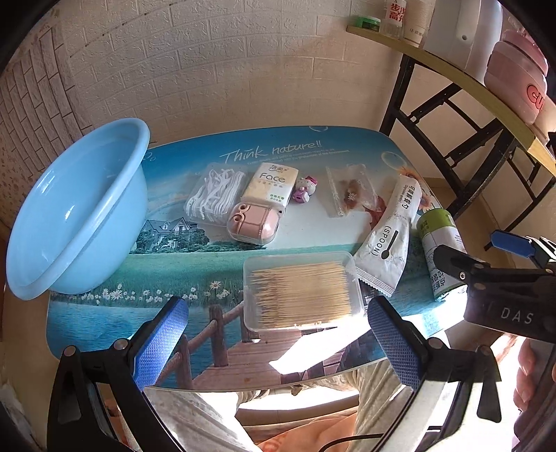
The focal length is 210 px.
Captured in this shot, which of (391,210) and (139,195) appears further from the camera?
(391,210)

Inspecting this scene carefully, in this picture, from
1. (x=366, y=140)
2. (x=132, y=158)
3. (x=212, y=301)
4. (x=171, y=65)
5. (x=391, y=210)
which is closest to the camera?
(x=132, y=158)

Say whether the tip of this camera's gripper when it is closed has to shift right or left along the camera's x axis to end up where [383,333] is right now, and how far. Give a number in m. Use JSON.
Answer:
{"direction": "right", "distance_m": 0.050}

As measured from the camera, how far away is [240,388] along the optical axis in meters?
0.138

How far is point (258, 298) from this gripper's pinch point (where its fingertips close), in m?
0.056

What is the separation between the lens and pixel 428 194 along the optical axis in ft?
0.850

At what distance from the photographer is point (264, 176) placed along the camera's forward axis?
0.230 metres

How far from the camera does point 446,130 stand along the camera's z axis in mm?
468

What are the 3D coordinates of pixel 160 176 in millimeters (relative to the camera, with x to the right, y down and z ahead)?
(-166, -84, 265)

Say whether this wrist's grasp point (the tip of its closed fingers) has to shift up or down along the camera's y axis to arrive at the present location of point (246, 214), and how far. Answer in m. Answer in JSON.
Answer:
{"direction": "up", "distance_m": 0.054}

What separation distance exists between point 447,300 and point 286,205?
0.722 ft

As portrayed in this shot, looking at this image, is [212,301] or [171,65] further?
[171,65]

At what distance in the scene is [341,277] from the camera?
19.3cm

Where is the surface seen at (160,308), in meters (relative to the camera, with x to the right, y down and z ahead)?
(-0.110, 0.068, 0.170)

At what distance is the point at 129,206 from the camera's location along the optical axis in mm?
165

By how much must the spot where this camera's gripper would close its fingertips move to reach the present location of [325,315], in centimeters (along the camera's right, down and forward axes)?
(4.1, 3.4, 4.2)

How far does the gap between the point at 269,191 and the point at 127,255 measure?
0.171 m

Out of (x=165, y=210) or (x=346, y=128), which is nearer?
(x=165, y=210)

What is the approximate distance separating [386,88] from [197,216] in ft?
2.208

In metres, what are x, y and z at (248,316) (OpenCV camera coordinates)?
(-0.024, 0.069, 0.172)

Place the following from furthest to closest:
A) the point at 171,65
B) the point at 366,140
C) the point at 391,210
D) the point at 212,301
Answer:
the point at 171,65, the point at 366,140, the point at 391,210, the point at 212,301

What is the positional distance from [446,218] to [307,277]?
16.8cm

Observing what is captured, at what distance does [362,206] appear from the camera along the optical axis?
0.239 m

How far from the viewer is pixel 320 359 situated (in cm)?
15.3

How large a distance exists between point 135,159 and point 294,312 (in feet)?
0.611

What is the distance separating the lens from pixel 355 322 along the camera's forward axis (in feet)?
0.554
